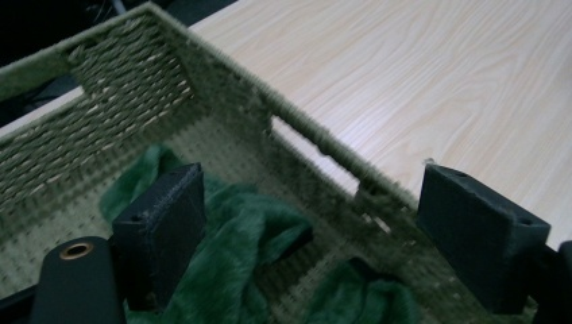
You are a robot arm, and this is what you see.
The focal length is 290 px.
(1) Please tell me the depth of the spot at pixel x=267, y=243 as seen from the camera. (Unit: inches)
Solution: 8.1 in
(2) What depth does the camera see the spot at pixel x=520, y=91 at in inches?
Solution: 13.2 in
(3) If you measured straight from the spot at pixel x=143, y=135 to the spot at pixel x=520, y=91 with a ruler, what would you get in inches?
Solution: 16.9 in
